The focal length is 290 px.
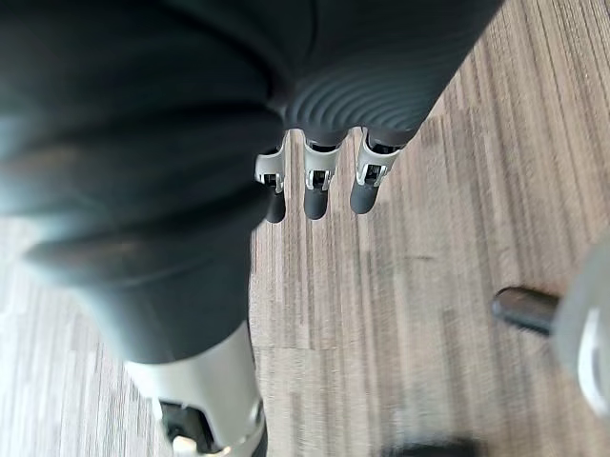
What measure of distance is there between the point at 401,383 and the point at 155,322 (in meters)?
0.64

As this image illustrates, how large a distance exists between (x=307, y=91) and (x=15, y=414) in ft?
5.82

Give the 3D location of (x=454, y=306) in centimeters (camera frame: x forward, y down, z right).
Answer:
(56.6, 12.7, 30.6)

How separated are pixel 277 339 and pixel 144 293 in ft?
2.31

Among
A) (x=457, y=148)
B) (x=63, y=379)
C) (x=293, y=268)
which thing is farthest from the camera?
(x=63, y=379)

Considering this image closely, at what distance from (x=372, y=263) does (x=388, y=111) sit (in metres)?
0.58

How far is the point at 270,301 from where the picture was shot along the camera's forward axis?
0.74 m

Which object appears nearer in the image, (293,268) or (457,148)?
(457,148)

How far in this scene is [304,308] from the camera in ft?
2.29

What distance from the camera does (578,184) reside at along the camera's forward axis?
1.663ft

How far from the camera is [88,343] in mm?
1000

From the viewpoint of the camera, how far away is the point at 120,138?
1.67 inches

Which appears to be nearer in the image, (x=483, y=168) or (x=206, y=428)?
(x=206, y=428)

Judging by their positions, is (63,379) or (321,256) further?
(63,379)

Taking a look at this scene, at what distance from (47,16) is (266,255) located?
744 millimetres

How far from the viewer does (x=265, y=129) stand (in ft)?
0.21

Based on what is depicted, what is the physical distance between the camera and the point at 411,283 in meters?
0.60

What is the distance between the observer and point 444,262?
0.58 metres

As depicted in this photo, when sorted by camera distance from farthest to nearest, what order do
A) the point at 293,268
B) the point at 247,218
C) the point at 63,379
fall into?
the point at 63,379 > the point at 293,268 > the point at 247,218

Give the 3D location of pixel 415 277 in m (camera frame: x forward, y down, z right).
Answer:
(0.602, 0.076, 0.244)

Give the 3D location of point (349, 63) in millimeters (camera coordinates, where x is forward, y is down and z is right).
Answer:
(64, -39, 11)

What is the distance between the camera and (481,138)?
584 millimetres

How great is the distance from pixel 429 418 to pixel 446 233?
36.3cm
